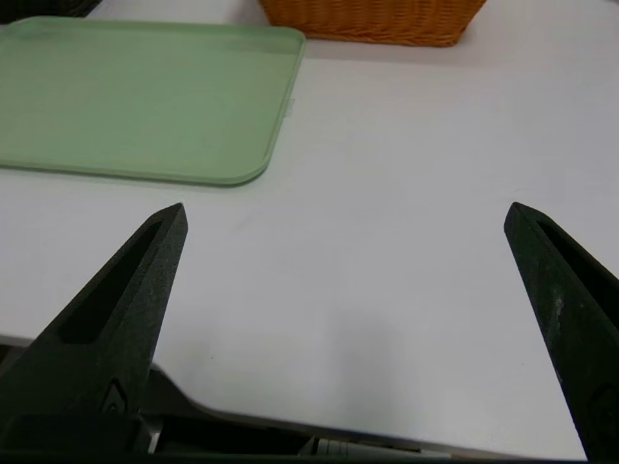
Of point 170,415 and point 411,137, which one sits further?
point 411,137

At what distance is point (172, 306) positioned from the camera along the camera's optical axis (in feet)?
0.89

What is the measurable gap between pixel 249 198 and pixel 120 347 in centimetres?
26.1

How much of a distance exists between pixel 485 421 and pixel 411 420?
0.133ft

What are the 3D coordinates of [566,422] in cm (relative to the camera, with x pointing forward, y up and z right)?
(22.4, -10.3, 13.9)

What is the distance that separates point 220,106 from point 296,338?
0.26 meters

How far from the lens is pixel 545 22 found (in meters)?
0.52

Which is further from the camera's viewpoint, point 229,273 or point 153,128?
point 153,128

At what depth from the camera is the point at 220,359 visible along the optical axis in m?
0.25

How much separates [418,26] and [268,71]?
17.6cm

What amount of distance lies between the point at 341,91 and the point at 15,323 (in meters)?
0.34

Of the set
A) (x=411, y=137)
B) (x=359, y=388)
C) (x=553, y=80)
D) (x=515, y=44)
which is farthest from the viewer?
(x=515, y=44)

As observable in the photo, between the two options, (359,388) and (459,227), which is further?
(459,227)

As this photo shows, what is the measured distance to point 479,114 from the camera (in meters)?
0.40

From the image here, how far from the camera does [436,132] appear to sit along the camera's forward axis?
0.38 m

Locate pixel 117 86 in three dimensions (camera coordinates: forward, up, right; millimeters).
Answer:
(437, 153, -202)

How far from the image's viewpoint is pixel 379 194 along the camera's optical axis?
334mm

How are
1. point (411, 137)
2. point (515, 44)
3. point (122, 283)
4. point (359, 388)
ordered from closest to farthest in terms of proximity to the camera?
point (122, 283) < point (359, 388) < point (411, 137) < point (515, 44)

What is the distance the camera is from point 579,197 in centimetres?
33.0

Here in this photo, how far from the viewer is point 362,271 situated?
288mm

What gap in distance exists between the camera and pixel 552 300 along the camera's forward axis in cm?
9.3

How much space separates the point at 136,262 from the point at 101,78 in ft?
1.41

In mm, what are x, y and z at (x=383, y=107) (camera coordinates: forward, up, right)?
(411, 122, 72)
